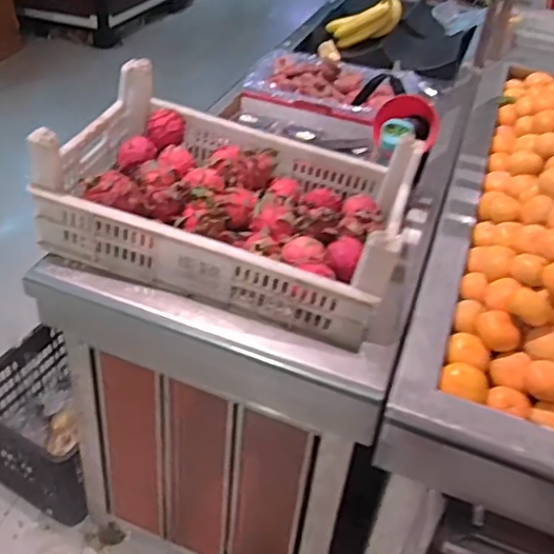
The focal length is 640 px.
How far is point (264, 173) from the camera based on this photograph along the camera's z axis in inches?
44.23

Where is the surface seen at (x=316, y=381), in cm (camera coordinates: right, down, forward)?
(5.4, 14.5, 93.0)

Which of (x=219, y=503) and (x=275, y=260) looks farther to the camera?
(x=219, y=503)

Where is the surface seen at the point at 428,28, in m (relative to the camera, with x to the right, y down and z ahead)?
(0.509, -0.837, 2.108)

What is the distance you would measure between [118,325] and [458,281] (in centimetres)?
52.6

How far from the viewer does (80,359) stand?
1153 mm

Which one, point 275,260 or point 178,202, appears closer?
point 275,260

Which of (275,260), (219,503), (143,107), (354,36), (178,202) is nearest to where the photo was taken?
(275,260)

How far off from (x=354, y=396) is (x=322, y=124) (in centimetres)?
81.7

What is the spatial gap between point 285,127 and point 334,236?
527mm

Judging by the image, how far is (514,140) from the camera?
118.4 cm

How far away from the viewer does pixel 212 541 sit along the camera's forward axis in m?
1.371

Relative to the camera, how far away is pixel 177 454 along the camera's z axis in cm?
125.2

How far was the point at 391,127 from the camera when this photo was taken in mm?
1217

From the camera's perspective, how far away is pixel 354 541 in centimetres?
118.1

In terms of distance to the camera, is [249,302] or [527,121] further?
[527,121]

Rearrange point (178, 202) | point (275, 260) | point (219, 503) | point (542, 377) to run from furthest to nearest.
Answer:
point (219, 503), point (178, 202), point (275, 260), point (542, 377)

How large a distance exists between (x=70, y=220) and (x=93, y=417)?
432 mm

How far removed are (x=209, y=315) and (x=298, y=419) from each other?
8.46 inches

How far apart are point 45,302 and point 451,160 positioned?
2.486 ft

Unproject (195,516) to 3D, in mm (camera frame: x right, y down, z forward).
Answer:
(-169, 483, 1358)

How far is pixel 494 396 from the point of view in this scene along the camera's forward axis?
33.55 inches

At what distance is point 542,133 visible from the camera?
3.771 feet
